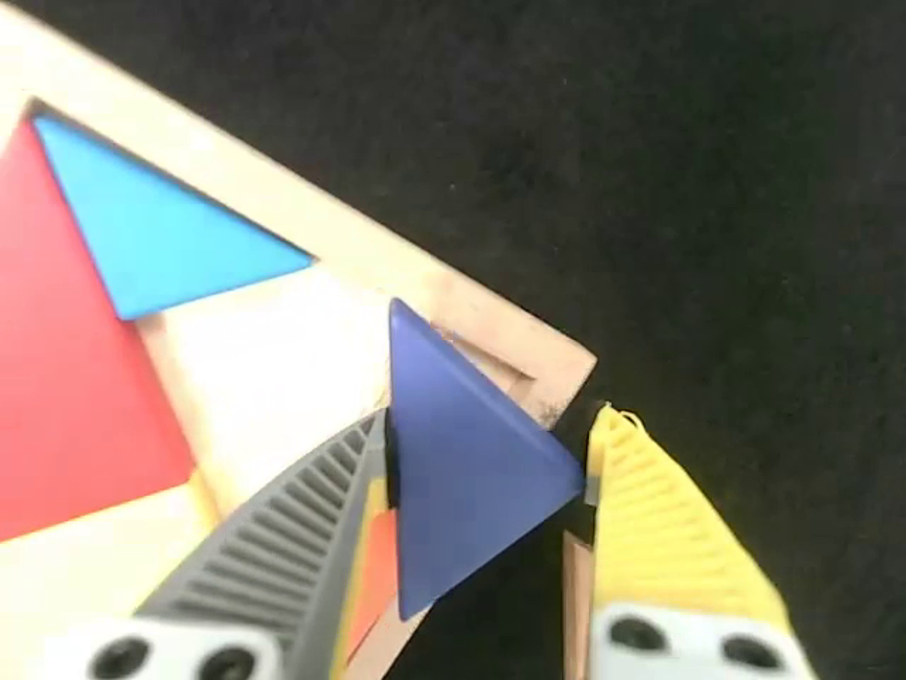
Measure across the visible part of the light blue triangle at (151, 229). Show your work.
True size ≈ 2.5 cm
Opposite edges: (111, 300), (178, 182)
Size in the image = √((178 − 111)² + (300 − 182)²) = 136 px
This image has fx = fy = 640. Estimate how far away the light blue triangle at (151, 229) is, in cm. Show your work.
Depth = focal length × true size / size in the image = 640 × 2.5 / 136 = 11.8 cm
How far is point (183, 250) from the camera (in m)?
0.12
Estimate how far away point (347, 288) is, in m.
0.13
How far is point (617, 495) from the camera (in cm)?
10.3
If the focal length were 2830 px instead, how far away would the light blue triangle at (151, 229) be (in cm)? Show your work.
Depth = focal length × true size / size in the image = 2830 × 2.5 / 136 = 52.0 cm
